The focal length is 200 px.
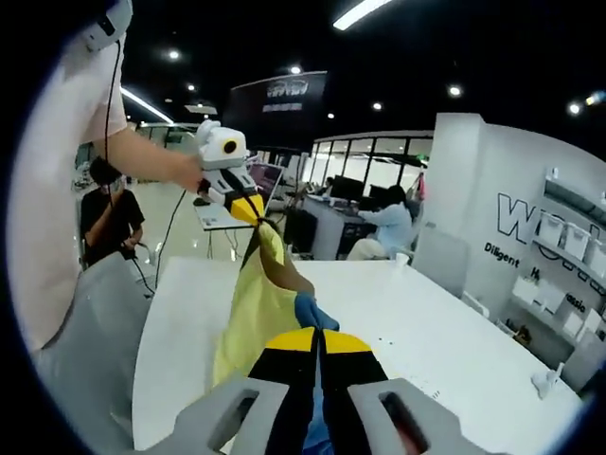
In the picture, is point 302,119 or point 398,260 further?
point 398,260

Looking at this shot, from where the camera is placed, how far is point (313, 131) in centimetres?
62.5

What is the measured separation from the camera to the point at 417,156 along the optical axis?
10.487 feet

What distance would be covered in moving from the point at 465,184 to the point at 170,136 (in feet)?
23.572

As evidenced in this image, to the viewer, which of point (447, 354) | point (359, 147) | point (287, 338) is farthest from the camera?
point (359, 147)

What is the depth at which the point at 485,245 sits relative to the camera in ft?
5.792

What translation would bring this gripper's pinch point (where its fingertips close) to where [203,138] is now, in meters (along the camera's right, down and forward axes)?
(-0.191, -0.215, 0.131)

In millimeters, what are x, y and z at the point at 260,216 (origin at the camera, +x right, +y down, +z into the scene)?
(-75, -30, 275)

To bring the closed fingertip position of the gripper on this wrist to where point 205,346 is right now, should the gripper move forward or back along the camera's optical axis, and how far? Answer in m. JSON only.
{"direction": "forward", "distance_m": 0.206}

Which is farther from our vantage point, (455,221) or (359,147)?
(359,147)

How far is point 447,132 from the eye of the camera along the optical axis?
6.520 ft

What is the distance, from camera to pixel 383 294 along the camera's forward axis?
0.718m

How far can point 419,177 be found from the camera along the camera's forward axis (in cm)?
230.9

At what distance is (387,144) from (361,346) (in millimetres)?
4608

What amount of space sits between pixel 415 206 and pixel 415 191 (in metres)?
0.217

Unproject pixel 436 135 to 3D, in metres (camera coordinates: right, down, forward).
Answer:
(1.712, -1.433, 2.142)

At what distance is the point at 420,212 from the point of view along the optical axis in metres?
2.371

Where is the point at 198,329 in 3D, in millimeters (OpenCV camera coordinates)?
(-266, 210, 370)

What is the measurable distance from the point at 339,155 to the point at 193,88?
4.413m

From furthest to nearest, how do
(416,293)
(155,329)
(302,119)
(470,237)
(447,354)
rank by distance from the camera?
(470,237), (416,293), (302,119), (447,354), (155,329)

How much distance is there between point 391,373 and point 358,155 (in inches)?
202.60

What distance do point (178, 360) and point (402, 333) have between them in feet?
1.912

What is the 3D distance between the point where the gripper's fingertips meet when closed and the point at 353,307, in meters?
0.514

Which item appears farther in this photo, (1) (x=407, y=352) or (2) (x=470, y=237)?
(2) (x=470, y=237)

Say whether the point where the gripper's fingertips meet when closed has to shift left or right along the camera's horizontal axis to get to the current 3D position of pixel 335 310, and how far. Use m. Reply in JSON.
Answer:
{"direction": "right", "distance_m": 0.053}

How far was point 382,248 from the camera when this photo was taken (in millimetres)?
1988

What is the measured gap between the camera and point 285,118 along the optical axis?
664mm
